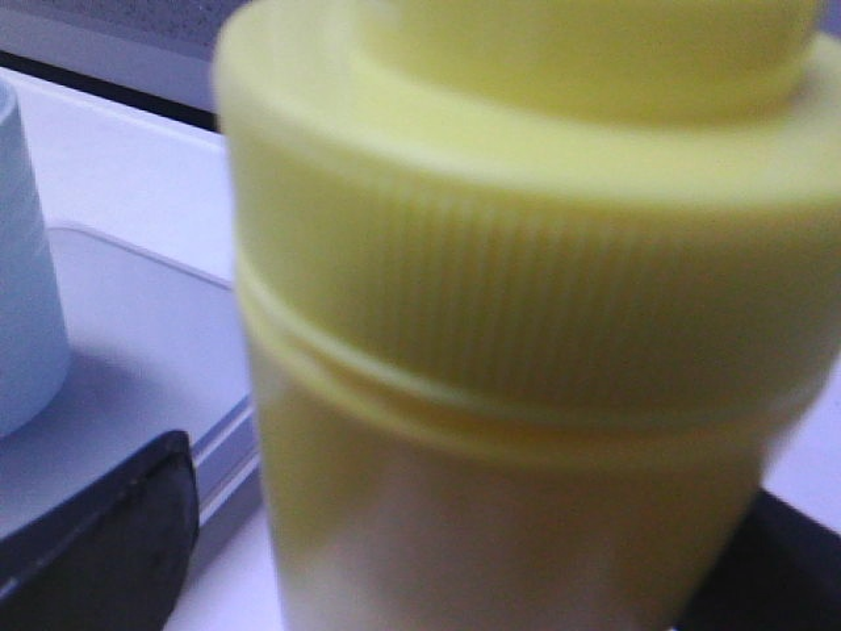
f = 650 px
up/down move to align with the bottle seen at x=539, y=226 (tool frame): up by 4.4 cm
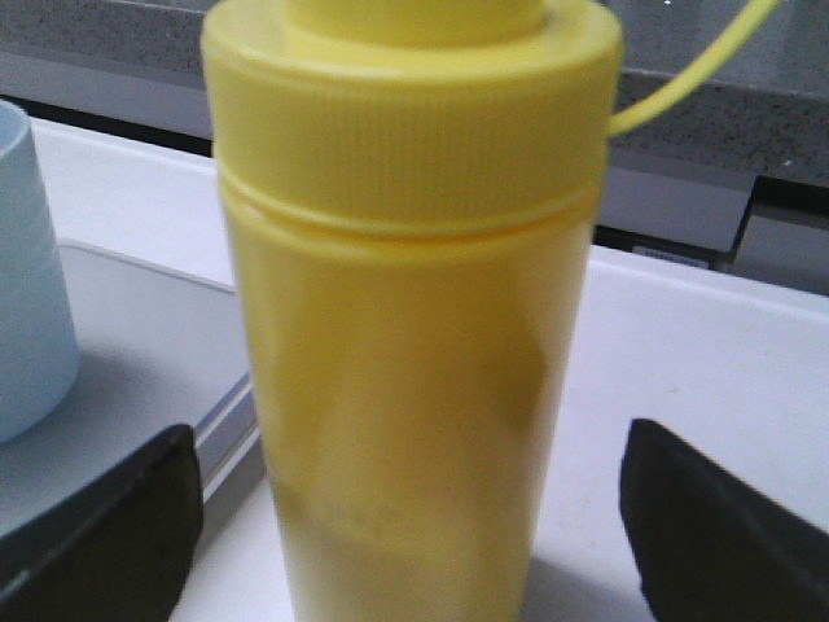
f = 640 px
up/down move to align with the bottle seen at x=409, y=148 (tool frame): up by 6.1 cm
